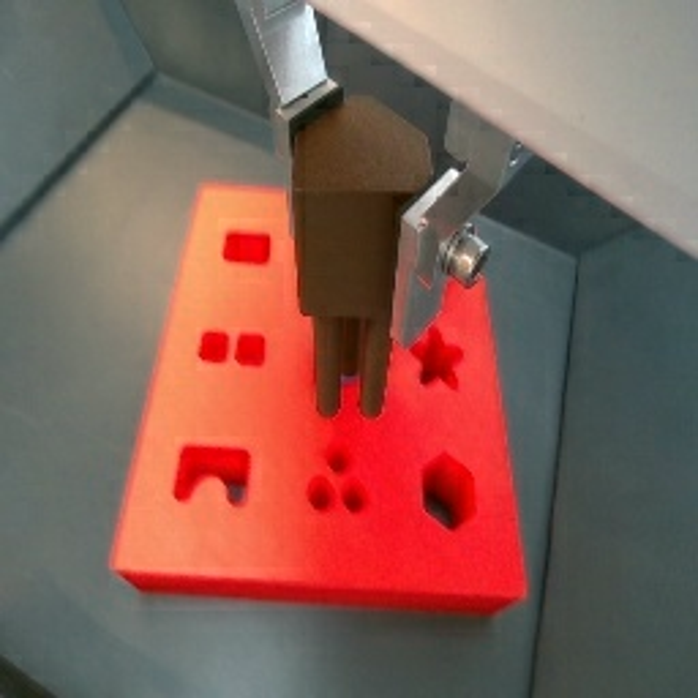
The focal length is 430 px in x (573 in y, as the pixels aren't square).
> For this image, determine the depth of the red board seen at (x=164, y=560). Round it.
The camera is 23 cm from the red board seen at (x=164, y=560).
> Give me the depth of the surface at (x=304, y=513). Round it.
Looks like 25 cm.
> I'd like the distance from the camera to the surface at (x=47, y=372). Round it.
Its depth is about 33 cm.
